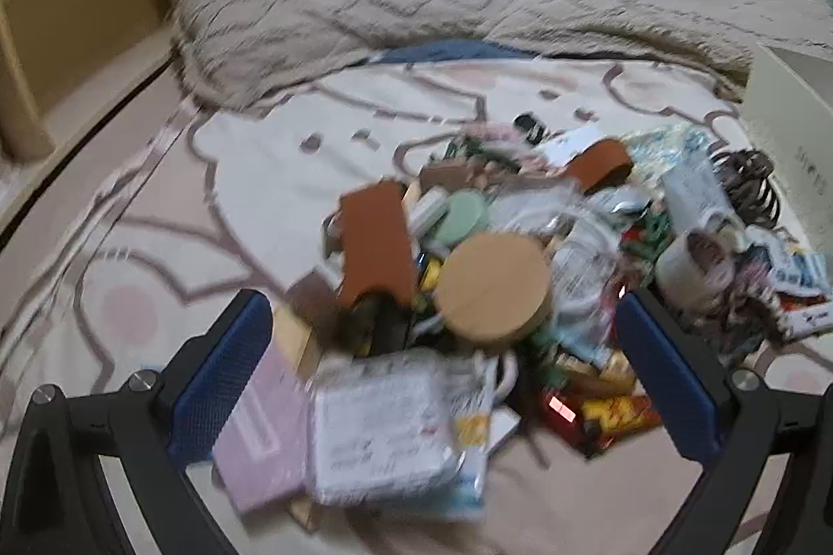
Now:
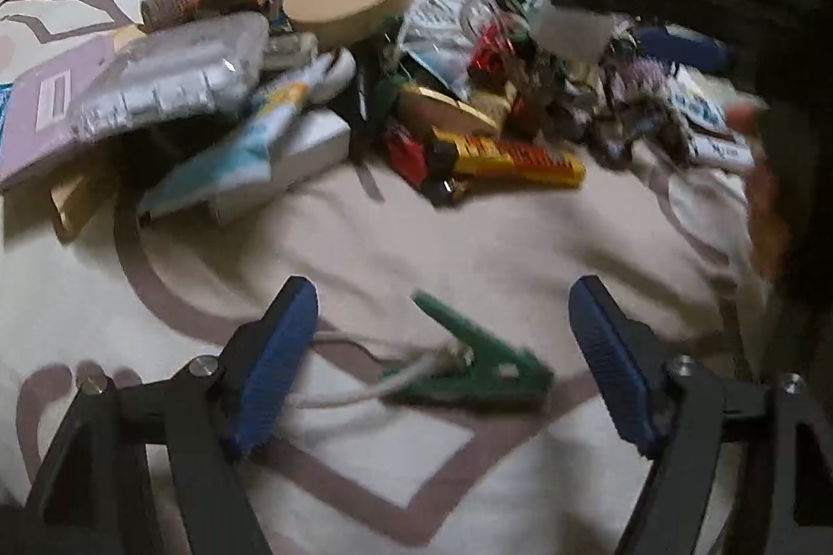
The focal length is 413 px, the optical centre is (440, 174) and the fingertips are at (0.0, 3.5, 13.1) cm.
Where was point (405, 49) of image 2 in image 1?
[556, 337]
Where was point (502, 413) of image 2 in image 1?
out of view
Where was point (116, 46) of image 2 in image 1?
[288, 354]
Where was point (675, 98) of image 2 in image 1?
[776, 280]
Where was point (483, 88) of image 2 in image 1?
[618, 346]
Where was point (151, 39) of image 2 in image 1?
[333, 370]
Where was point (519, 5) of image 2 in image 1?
[640, 220]
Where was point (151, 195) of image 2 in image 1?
[379, 504]
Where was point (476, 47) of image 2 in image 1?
[611, 308]
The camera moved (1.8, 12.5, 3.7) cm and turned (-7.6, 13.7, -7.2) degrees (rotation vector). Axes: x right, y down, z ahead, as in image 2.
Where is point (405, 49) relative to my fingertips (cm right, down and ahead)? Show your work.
Same point in image 1: (556, 337)
Lens distortion: too large to triangulate
Depth by eye: about 18.4 cm
Right of the camera: about -1.6 cm
Down from the camera: about -5.8 cm
Offset = (right, down, depth) - fingertips = (-1.6, -5.8, 18.4) - (0.0, 3.5, 13.1) = (-1.6, -9.3, 5.3) cm
Would closing now pinch that exact spot? no
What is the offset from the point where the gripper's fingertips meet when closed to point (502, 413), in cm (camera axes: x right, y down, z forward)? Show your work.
Same point in image 1: out of view, so can't triangulate
Depth by eye: about 11.1 cm
Right of the camera: about 1.9 cm
Down from the camera: about 7.3 cm
Offset = (right, down, depth) - fingertips = (1.9, 7.3, 11.1) - (0.0, 3.5, 13.1) = (1.9, 3.8, -2.0) cm
Would closing now pinch that exact spot? no
